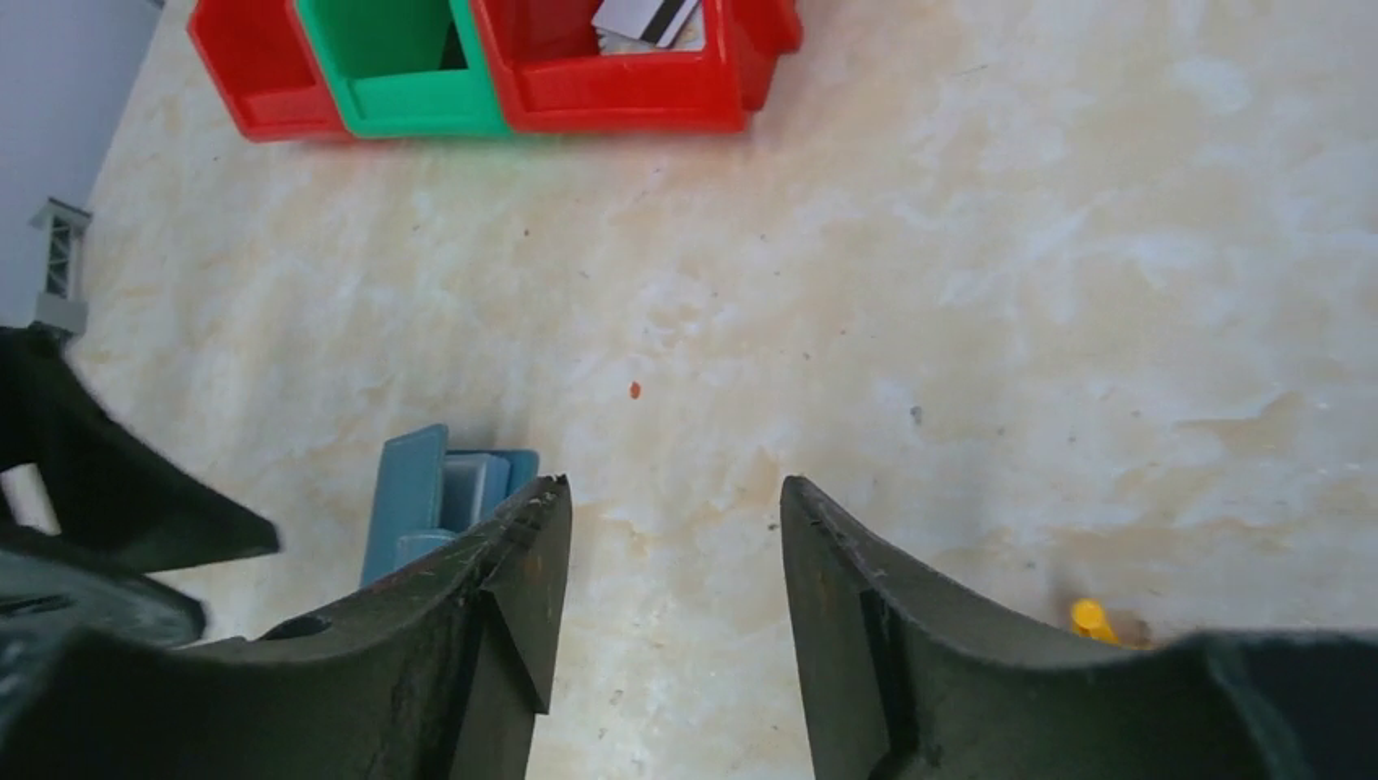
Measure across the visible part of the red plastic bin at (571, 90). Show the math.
Actual span ≈ 12.1 cm
Opposite edges: (489, 66), (774, 66)
Span in pixels = 774 - 489 = 285 px
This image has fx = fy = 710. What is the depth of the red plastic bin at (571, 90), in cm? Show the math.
Depth = focal length · actual span / span in pixels = 710 · 12.1 / 285 = 30.1 cm
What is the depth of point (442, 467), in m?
0.267
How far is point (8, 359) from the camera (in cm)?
25.1
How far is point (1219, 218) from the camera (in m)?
0.201
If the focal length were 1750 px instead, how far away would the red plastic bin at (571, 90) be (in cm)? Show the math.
Depth = focal length · actual span / span in pixels = 1750 · 12.1 / 285 = 74.3 cm
